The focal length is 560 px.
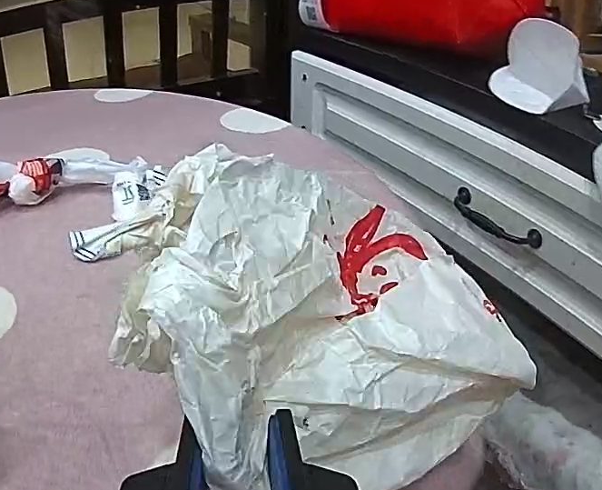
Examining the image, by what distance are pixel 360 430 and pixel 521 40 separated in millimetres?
506

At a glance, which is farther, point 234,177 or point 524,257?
point 524,257

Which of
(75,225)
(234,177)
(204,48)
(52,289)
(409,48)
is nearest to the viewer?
(234,177)

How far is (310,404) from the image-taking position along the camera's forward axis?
0.420 ft

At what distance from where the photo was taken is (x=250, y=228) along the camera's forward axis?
14.6 cm

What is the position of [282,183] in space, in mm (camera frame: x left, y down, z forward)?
(5, -18, 160)

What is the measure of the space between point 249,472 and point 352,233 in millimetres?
72

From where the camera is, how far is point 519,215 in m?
0.507

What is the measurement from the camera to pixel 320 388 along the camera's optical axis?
0.427 feet

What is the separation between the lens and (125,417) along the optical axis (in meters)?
0.225

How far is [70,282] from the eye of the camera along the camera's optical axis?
1.003 ft

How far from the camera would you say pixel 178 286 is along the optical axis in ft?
0.432

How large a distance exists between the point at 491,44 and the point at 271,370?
1.885ft

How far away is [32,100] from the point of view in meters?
0.601

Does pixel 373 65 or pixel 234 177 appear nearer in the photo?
pixel 234 177

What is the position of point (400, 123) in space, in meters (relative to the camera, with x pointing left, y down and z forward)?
(-0.115, -0.139, 0.621)

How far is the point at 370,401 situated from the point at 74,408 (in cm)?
15.6

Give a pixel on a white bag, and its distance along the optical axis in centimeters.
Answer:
(311, 303), 14.0 centimeters
